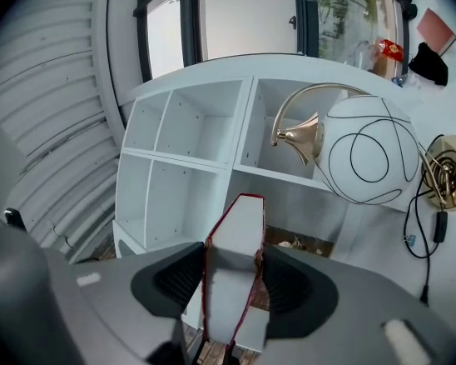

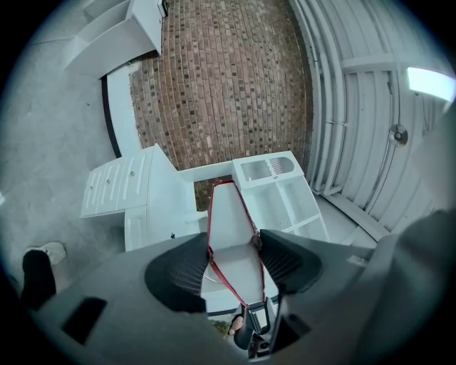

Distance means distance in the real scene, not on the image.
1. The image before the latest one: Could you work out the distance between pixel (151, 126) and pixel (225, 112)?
Close to 0.460 m.
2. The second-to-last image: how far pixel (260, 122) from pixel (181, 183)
Around 0.452 m, point to point.
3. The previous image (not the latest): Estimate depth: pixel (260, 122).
0.403 m.
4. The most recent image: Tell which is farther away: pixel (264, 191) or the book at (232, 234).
Pixel (264, 191) is further.
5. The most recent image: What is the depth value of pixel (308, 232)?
I'd say 0.919 m.
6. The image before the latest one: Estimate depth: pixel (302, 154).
Roughly 0.136 m.
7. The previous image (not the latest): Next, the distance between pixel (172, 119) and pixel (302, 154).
Estimated: 0.512 m.
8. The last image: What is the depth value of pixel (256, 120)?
Estimated at 1.081 m.
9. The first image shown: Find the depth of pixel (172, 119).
Roughly 0.469 m from the viewpoint.
